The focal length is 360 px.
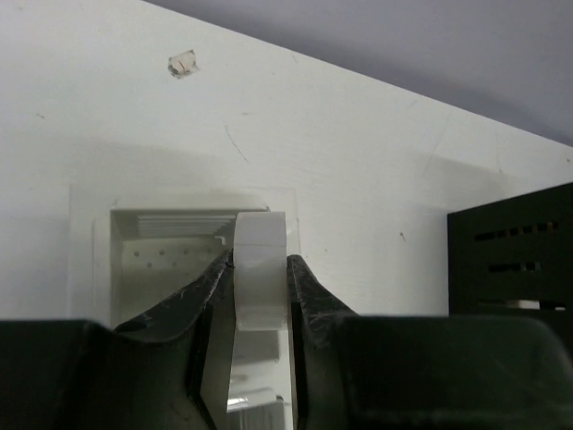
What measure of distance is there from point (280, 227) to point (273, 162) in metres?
0.199

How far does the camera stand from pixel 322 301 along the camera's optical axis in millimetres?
93

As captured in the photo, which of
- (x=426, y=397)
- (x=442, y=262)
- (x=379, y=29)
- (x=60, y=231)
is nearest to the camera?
(x=426, y=397)

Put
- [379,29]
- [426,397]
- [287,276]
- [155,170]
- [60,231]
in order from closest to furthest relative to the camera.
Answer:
[426,397] < [287,276] < [60,231] < [155,170] < [379,29]

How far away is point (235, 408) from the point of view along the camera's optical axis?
15.8 centimetres

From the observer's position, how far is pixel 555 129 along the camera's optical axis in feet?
1.617

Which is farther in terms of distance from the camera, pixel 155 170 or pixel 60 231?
pixel 155 170

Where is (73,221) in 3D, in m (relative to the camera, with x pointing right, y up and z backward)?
(-0.092, -0.003, -0.154)

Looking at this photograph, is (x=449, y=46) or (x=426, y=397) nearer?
(x=426, y=397)

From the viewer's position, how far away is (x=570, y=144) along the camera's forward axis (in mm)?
516

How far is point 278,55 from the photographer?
36.1cm

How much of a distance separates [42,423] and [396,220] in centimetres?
36.6

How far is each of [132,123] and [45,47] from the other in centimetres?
8.9

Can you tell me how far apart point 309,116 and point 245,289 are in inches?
10.28

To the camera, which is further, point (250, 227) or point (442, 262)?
point (442, 262)

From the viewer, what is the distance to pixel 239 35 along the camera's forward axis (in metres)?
0.350

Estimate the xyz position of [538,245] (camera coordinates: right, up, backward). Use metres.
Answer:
(0.206, -0.025, -0.299)

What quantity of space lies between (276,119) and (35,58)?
20.3 centimetres

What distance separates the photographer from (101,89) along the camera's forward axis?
29.4 centimetres

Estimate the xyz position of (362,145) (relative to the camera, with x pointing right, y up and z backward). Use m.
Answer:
(0.078, 0.071, -0.376)

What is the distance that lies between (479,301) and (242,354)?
10.61 inches

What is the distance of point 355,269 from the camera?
34.5 cm

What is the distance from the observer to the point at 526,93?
1.407ft
